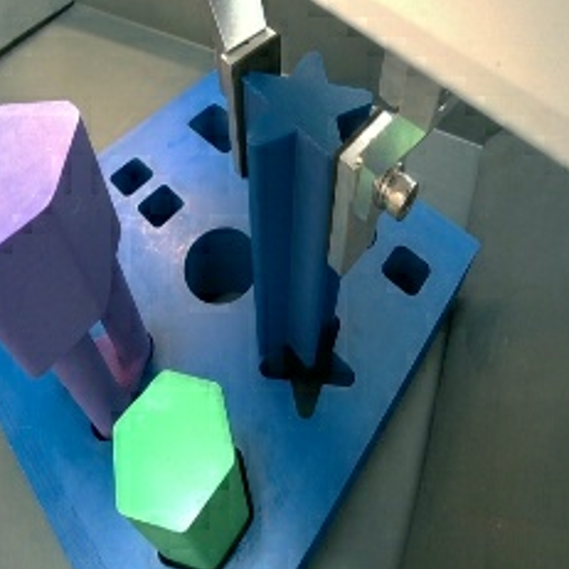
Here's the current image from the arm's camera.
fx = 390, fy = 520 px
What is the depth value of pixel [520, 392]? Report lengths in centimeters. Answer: about 18.9 centimeters
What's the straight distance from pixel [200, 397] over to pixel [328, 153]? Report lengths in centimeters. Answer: about 7.2 centimeters
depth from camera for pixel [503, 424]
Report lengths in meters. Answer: about 0.187 meters
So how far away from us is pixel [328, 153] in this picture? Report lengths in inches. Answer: about 4.2 inches
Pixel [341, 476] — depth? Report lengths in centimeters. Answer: about 16.7 centimeters
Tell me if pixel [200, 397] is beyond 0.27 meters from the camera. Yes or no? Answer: no
